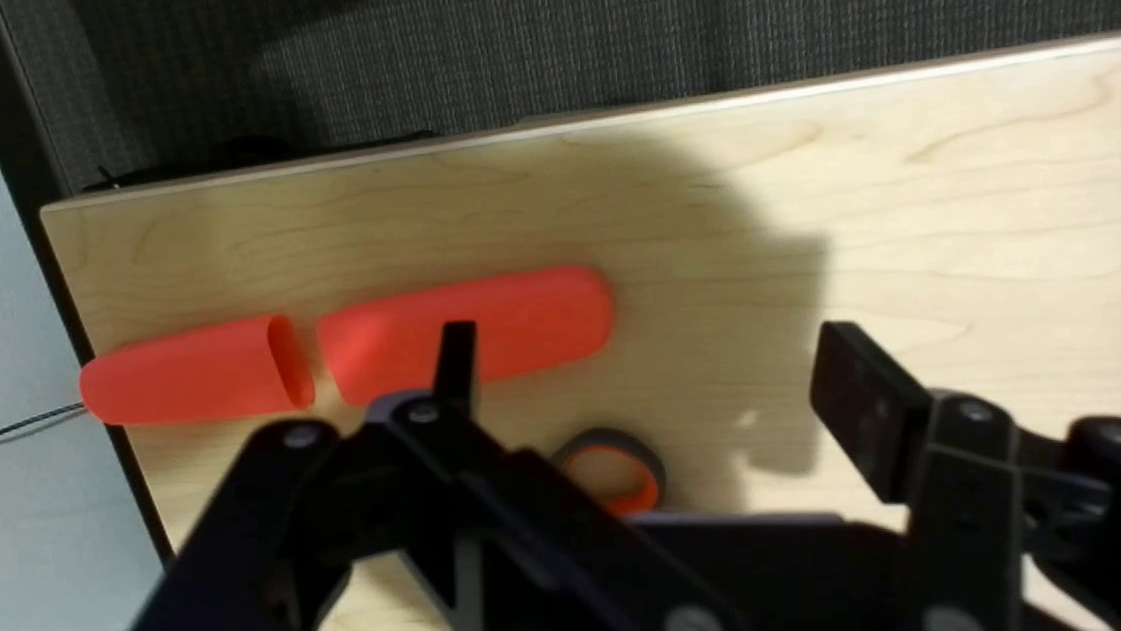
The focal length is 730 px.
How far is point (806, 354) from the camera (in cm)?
27.4
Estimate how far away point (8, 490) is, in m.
1.124
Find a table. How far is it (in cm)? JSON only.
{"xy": [971, 227], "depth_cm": 24.6}
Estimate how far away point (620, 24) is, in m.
1.011
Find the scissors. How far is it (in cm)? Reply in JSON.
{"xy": [639, 497], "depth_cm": 30.3}
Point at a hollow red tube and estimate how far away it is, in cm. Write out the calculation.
Pixel: (183, 375)
Opposite edges: (187, 331), (202, 421)
Size in pixels = √((202 - 187)² + (421 - 331)²) = 91 px
Real size ≈ 3.9 cm
Distance = focal length × real size / size in pixels = 730 × 3.9 / 91 = 31.3 cm
